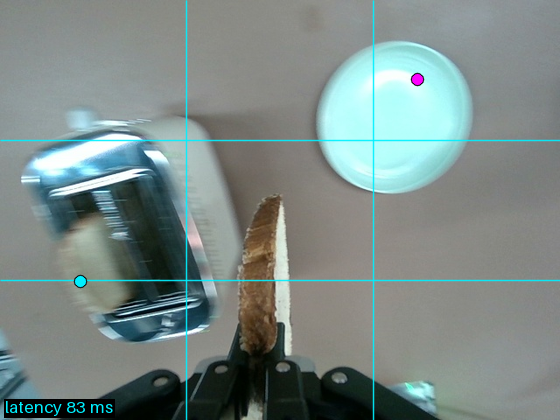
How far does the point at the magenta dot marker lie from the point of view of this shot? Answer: 0.456 meters
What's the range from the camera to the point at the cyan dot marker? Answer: 0.332 meters
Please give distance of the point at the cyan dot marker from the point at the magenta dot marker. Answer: 0.471 meters
